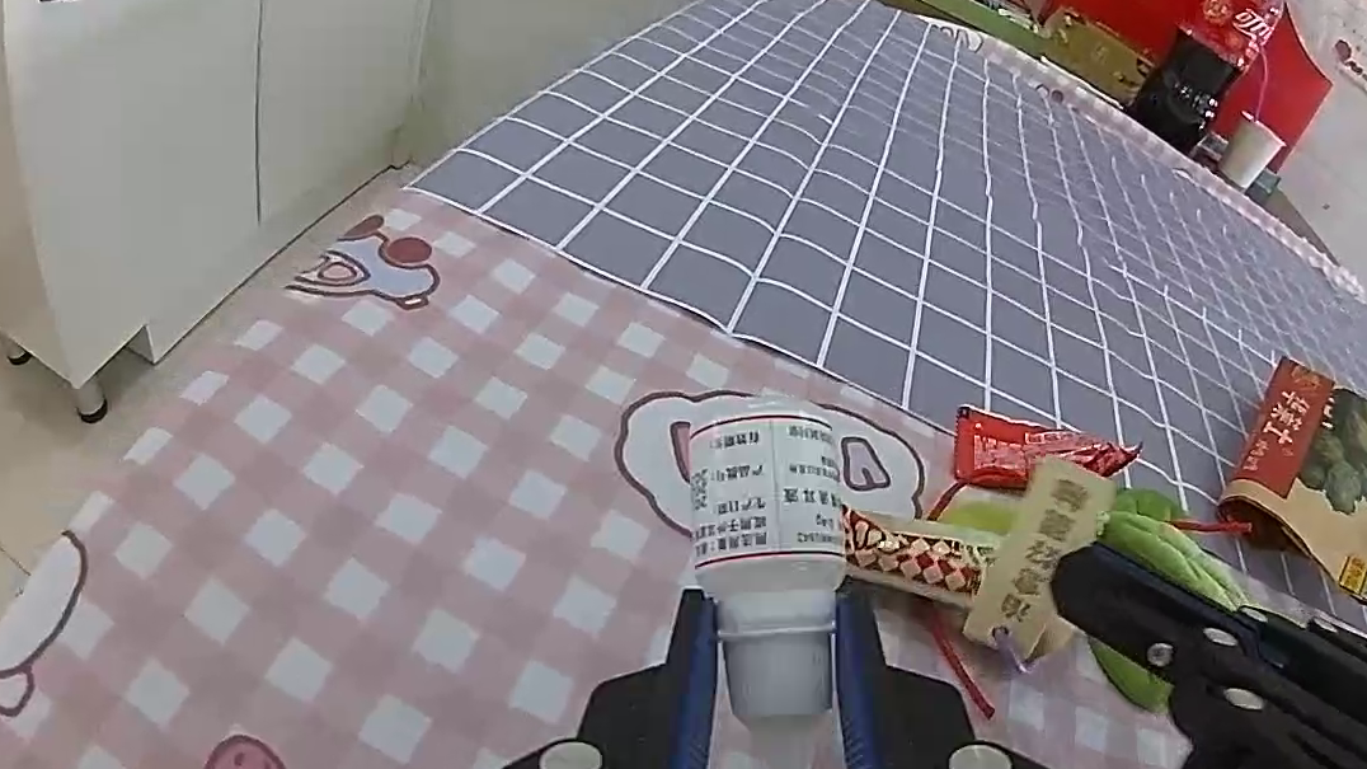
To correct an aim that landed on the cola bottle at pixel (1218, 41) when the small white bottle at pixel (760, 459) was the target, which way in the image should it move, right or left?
Left.
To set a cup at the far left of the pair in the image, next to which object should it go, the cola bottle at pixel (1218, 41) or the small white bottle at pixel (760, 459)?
The small white bottle.
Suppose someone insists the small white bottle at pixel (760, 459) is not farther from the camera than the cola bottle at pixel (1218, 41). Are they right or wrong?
Right.
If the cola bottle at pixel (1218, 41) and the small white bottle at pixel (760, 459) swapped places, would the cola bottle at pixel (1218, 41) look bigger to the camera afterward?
Yes.
